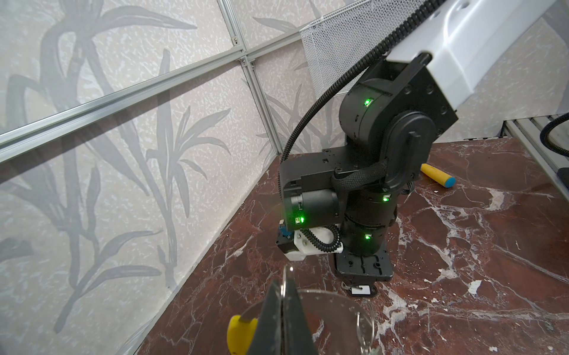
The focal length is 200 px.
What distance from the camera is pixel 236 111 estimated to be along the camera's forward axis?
0.716 meters

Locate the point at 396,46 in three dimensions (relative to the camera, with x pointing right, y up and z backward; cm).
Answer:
(9.9, 10.7, -17.4)

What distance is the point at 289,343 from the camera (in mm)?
60

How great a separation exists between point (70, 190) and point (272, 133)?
64.3cm

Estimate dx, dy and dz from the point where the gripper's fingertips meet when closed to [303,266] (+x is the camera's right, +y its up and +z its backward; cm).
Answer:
(4.1, -12.5, -32.3)

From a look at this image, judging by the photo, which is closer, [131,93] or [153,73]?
[131,93]

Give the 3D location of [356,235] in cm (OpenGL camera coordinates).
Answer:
(8.7, -6.5, -23.5)

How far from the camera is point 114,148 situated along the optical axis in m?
0.412

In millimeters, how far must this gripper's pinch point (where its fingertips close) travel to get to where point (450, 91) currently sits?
177

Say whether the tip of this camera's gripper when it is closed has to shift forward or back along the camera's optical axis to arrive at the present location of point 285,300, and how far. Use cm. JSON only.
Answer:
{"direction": "back", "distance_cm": 1.7}

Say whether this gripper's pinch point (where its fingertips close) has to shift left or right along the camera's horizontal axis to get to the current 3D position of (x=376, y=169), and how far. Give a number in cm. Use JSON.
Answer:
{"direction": "right", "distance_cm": 8.0}

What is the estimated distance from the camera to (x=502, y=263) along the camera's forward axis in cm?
30.9

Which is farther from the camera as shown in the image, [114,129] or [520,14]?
[114,129]

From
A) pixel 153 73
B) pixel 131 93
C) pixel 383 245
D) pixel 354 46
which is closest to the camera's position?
pixel 383 245

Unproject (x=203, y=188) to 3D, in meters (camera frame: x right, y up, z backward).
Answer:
(-0.240, -0.031, -0.594)

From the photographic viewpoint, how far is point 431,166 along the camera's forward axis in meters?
0.481

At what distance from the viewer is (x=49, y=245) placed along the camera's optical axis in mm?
335

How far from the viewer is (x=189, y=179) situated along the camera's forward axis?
1.830 ft

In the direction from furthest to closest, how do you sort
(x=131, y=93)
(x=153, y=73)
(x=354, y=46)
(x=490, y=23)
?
1. (x=354, y=46)
2. (x=153, y=73)
3. (x=131, y=93)
4. (x=490, y=23)

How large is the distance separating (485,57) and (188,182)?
1.933 feet

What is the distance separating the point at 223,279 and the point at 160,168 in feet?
0.966

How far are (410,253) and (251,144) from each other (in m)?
0.605

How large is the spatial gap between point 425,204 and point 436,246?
101 mm

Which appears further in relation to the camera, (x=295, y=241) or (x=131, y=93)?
(x=131, y=93)

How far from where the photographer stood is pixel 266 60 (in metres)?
0.713

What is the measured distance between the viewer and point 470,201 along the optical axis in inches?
15.94

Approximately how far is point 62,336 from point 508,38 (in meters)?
0.681
